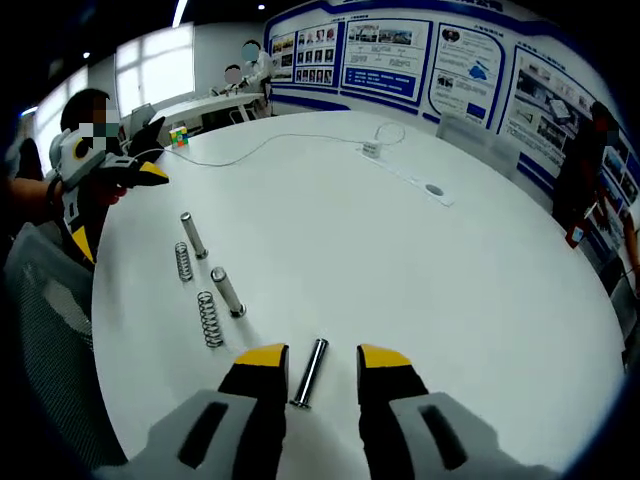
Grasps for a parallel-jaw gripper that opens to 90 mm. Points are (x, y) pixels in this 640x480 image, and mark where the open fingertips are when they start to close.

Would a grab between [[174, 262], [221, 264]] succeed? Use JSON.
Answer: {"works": false, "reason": "misses"}

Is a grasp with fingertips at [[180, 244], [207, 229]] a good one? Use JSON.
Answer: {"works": true}

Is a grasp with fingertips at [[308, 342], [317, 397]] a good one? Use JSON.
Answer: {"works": false, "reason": "slips"}

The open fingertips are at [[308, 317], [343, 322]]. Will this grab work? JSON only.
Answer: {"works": false, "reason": "misses"}

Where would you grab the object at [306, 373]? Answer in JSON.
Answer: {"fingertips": [[290, 367], [331, 378]]}

